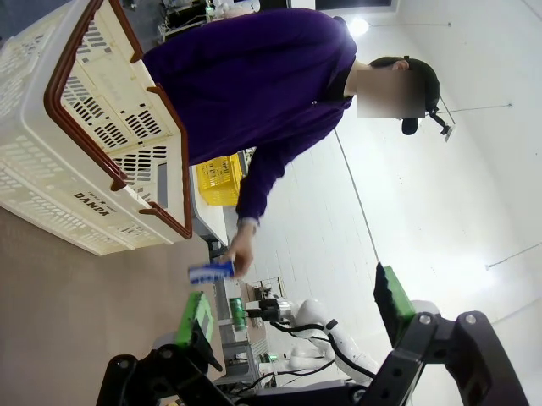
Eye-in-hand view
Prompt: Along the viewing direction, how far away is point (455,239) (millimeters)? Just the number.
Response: 4076

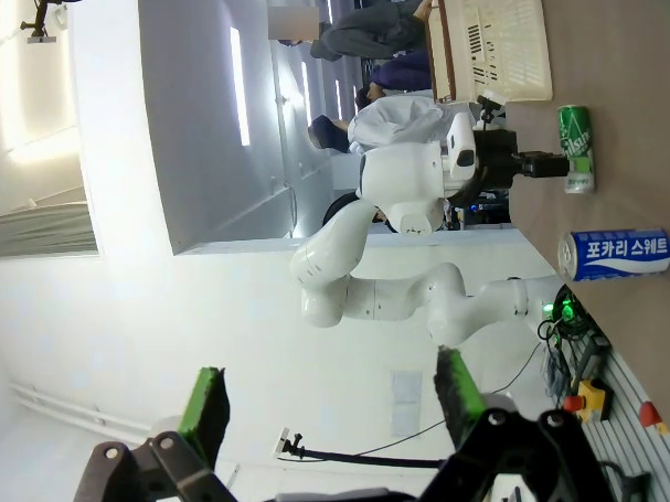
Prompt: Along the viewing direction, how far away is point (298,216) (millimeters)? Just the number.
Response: 4559

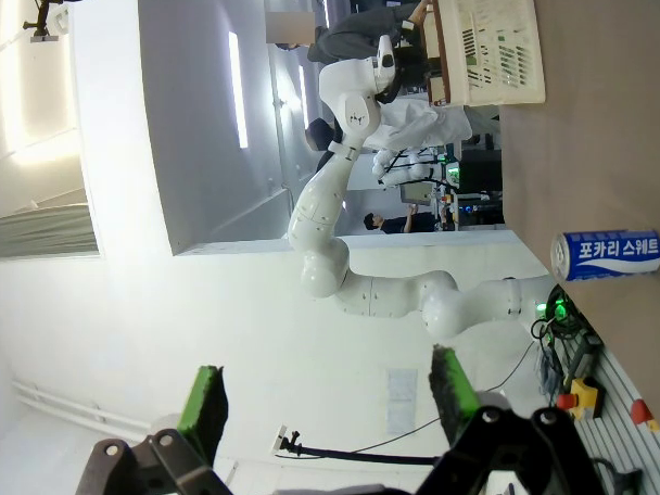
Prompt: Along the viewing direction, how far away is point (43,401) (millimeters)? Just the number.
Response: 3134

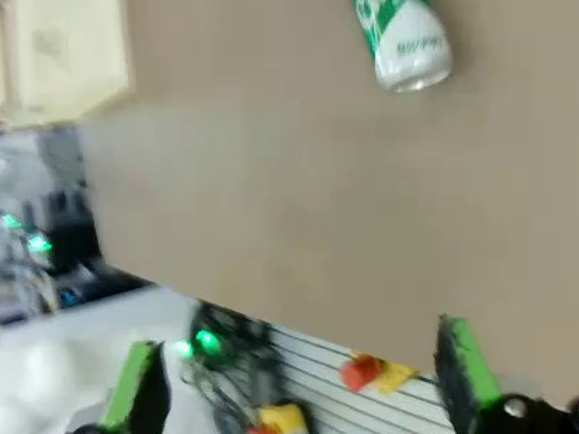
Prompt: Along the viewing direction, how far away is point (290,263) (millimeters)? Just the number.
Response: 537

